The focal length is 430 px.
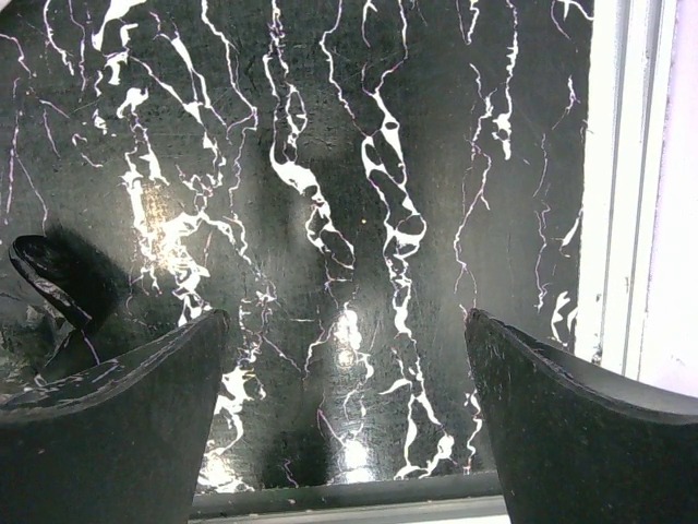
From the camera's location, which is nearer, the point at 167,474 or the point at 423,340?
the point at 167,474

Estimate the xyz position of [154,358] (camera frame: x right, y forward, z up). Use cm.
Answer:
(-4.6, 9.9, -2.1)

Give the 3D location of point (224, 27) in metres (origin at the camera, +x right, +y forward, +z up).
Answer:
(-0.073, 0.238, 0.134)

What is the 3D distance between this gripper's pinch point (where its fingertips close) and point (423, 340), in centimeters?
15.5

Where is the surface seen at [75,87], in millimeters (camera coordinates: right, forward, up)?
(-162, 246, 104)

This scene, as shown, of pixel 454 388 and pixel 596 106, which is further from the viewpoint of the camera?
pixel 454 388

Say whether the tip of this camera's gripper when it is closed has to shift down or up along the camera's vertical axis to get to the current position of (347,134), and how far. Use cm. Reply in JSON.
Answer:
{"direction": "up", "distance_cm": 9.8}

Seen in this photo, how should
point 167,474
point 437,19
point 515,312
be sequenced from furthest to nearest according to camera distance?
1. point 515,312
2. point 437,19
3. point 167,474

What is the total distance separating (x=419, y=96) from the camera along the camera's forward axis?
0.25m

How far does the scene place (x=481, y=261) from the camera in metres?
0.28

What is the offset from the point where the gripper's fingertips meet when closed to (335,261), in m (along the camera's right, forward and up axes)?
(-0.010, 0.128, 0.023)

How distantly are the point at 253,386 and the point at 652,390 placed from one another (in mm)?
264

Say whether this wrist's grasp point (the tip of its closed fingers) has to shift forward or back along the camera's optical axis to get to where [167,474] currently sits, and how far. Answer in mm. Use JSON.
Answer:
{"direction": "back", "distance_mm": 50}

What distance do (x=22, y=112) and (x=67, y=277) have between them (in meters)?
0.10

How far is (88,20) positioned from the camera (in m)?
0.24

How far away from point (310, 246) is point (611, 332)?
0.22m

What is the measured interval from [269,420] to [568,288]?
0.23 metres

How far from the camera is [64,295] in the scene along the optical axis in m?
0.25

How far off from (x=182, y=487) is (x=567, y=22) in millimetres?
287

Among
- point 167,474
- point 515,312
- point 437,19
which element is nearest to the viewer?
point 167,474

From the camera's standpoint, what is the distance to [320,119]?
25.2 centimetres

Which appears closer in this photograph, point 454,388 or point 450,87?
point 450,87

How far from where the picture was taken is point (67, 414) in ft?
0.21

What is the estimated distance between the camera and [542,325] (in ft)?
0.95

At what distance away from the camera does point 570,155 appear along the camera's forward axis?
10.21 inches

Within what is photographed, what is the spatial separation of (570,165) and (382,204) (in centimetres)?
11.8

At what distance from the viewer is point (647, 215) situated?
0.27m
